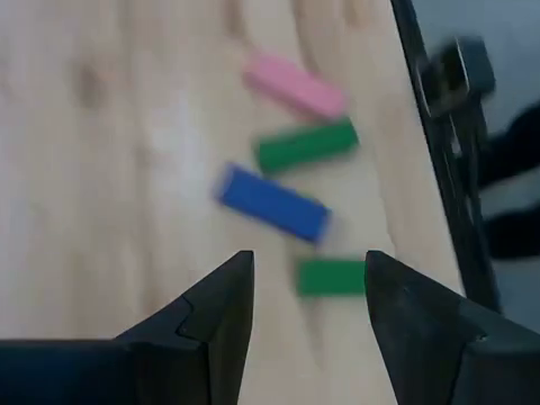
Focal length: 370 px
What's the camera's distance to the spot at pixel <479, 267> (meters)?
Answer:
~0.278 meters
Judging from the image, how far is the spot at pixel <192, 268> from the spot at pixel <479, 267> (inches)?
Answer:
~8.6 inches
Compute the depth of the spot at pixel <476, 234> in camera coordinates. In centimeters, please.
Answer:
~28.4 centimeters
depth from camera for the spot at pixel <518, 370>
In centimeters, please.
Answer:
~4.7 centimeters
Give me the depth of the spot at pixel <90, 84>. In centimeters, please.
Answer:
~25.1 centimeters
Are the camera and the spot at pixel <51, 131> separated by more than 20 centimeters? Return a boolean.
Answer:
true
